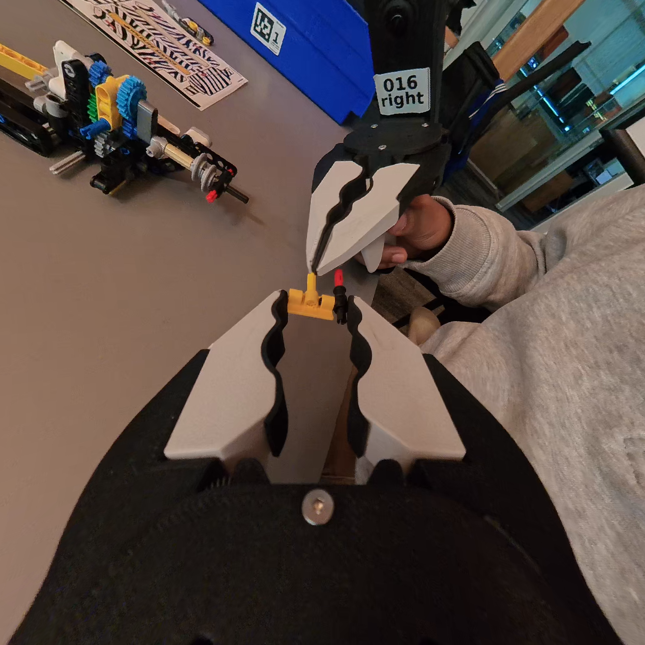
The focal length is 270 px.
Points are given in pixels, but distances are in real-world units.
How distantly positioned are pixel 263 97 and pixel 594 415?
1.385ft

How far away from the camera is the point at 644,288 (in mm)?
170

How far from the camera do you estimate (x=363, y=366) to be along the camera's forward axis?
0.10 metres

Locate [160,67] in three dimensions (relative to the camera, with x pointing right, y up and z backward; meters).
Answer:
(-0.151, 0.237, -0.252)

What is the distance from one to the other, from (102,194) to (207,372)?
17.1cm

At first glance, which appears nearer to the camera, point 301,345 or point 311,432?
point 311,432

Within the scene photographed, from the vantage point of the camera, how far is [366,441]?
0.07 meters

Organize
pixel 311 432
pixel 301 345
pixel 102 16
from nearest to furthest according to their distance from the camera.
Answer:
pixel 311 432 → pixel 301 345 → pixel 102 16

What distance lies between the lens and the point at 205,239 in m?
0.20

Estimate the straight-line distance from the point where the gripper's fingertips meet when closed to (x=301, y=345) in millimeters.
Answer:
66

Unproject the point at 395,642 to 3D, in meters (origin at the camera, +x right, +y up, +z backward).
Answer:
(0.010, -0.043, -0.037)

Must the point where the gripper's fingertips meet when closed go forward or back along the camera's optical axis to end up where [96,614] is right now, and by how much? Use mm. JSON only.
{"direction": "back", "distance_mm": 114}

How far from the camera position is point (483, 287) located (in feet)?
1.03

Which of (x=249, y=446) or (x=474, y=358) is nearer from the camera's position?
(x=249, y=446)

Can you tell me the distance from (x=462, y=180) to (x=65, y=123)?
3.75 m

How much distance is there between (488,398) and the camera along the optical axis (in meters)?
0.19

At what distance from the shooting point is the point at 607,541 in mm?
122

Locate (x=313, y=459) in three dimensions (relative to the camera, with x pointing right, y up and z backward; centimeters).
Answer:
(-0.6, -8.9, -17.5)

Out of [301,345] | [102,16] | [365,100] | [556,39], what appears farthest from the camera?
[556,39]

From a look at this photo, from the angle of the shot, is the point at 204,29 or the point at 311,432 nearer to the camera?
the point at 311,432

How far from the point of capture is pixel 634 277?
0.585 ft

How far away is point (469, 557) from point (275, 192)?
28.5 centimetres

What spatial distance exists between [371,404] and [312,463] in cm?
12.2

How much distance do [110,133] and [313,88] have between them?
0.31m

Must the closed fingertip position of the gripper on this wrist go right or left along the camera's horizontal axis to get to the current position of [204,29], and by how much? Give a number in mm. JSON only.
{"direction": "left", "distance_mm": 134}

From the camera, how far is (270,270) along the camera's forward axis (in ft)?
0.73

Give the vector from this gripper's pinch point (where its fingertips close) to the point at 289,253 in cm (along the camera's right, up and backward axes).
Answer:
(-2.9, 4.7, -8.8)
